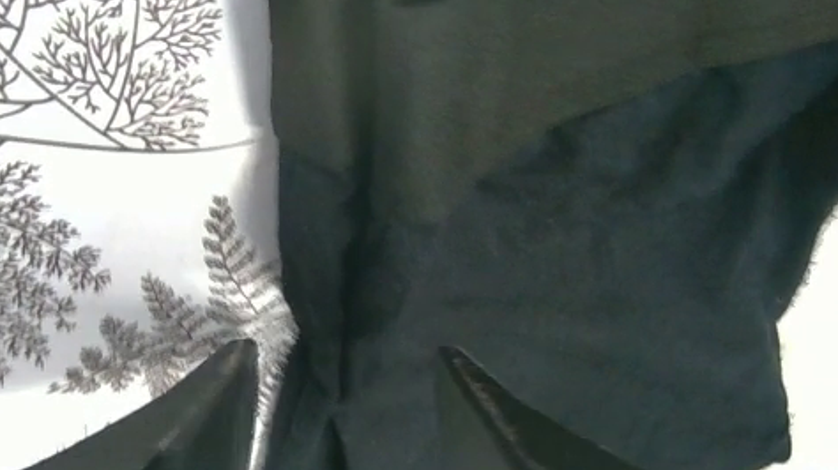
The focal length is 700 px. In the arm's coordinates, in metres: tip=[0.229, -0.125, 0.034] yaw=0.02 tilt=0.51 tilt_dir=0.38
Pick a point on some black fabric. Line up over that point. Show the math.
Black fabric: at (589, 82)
Spot straight below the gripper: (329, 337)
Gap right in the picture ≈ 0.051 m
Gap up in the picture ≈ 0.054 m
Picture right, in the arm's axes = (cos(yaw), sin(yaw)) = (cos(0.02), sin(0.02)) = (1.000, 0.020)
Picture up, in the arm's axes = (-sin(yaw), cos(yaw)) = (-0.020, 1.000)
Move = gap right * picture right + gap up * picture up = 0.051 * (1.000, 0.020) + 0.054 * (-0.020, 1.000) = (0.050, 0.055) m
Target = tip + move = (0.229, -0.125) + (0.050, 0.055) = (0.279, -0.070) m
Length of the move = sqrt(0.050^2 + 0.055^2) = 0.074 m
Already lined up (within 0.02 m)? 0.074 >= 0.02, so no
